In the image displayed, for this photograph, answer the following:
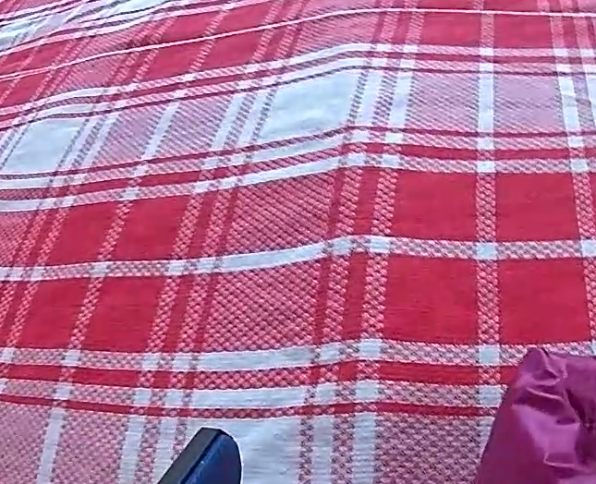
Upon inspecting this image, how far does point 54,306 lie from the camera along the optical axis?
24.2 cm

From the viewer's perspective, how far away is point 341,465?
0.553 feet

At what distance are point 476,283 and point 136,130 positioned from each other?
0.658ft

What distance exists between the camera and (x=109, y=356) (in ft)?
0.716

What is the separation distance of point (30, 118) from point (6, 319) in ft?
0.497

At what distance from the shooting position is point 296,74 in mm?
292

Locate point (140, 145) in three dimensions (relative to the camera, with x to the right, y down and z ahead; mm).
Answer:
(-84, -50, 290)

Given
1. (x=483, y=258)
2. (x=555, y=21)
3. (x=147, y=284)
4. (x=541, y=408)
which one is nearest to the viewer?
(x=541, y=408)

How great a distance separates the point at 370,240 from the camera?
0.701ft

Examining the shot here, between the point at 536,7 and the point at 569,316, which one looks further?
the point at 536,7

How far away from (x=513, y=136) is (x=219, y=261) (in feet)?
0.445

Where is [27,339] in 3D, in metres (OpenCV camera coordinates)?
(-0.125, 0.040, 0.235)

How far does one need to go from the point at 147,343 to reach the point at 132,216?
0.224ft

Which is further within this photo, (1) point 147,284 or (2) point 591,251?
(1) point 147,284

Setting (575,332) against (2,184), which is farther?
(2,184)

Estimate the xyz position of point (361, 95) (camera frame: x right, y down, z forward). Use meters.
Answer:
(0.028, -0.070, 0.266)

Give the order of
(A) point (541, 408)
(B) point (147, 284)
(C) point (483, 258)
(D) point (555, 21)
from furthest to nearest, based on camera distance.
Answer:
(D) point (555, 21) > (B) point (147, 284) > (C) point (483, 258) > (A) point (541, 408)

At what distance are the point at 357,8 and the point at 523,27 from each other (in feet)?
0.323

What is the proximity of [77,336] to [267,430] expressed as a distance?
9.8cm

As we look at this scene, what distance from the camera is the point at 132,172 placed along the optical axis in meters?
0.279

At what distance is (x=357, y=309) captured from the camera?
0.197 meters

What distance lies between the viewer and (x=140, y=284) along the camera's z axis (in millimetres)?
235

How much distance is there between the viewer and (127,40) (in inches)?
14.42
